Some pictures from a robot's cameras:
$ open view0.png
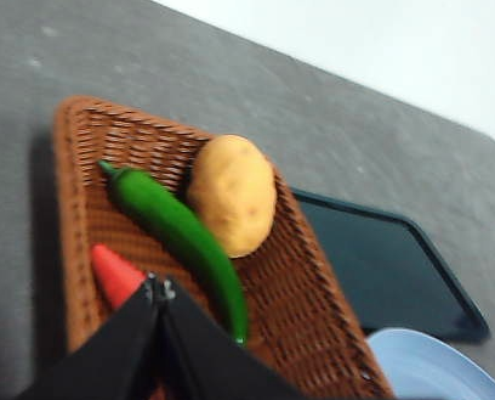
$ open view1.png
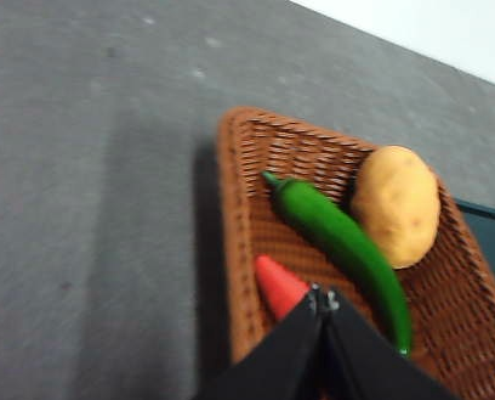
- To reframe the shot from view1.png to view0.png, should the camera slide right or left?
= right
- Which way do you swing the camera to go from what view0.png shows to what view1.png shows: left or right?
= left
